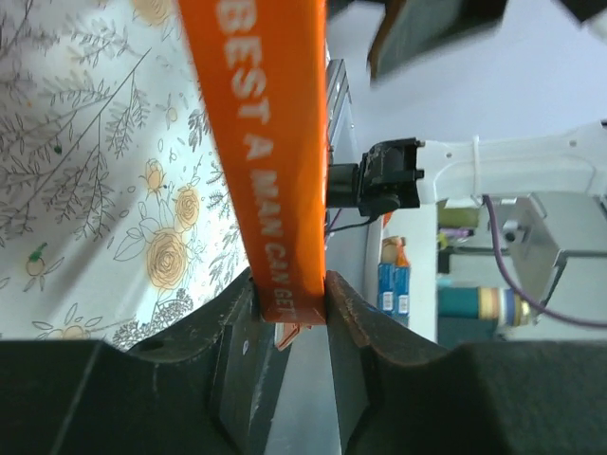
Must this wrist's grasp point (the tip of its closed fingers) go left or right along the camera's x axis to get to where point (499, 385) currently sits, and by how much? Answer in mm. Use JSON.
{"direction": "right", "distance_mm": 18}

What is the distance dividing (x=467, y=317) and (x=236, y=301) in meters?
2.573

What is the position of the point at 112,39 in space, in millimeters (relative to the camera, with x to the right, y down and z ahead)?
(-102, -106, 204)

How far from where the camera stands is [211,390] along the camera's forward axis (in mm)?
61

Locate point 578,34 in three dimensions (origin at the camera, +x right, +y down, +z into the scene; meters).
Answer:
(0.417, -0.291, 0.545)

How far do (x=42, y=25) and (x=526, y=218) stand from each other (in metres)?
1.018

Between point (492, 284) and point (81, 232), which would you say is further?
point (492, 284)

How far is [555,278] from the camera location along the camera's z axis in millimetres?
743

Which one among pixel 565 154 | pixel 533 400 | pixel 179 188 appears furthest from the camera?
pixel 565 154

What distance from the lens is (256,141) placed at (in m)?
0.082

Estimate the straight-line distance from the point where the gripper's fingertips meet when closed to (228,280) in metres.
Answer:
0.182

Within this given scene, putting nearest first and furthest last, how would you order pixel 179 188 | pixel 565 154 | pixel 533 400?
pixel 533 400, pixel 179 188, pixel 565 154

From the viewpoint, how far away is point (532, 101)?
25.17 inches

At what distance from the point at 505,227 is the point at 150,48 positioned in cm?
93.8

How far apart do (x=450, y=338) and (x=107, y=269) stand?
2.453 m

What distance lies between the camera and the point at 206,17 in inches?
2.43

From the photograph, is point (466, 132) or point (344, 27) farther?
point (466, 132)

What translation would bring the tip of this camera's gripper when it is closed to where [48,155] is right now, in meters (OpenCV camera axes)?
(-0.114, -0.053, 0.022)

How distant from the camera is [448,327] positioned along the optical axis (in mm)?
2359

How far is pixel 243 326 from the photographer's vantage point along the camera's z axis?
90 millimetres

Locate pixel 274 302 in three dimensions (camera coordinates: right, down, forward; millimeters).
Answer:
(-8, 25, 130)

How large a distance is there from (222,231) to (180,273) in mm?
61

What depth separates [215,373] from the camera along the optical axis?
0.064 meters

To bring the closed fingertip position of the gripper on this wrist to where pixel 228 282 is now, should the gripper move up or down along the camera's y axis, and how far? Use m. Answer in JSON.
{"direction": "down", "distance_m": 0.026}

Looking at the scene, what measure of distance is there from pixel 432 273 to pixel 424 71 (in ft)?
7.132

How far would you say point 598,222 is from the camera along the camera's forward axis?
805mm

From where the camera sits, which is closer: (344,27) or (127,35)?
(127,35)
